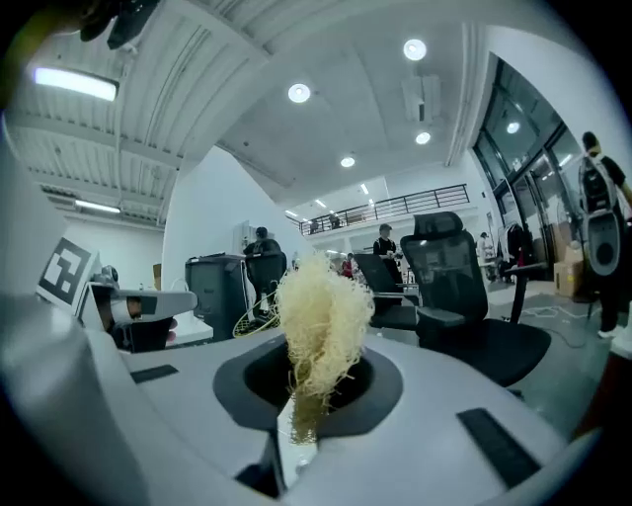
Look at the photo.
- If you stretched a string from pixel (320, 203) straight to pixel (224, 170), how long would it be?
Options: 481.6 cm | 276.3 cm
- 481.6 cm
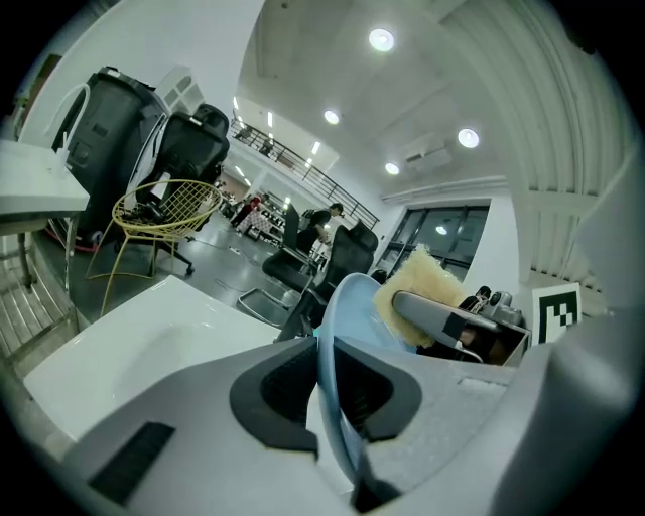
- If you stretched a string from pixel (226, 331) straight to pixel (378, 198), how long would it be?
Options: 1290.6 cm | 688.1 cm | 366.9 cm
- 688.1 cm
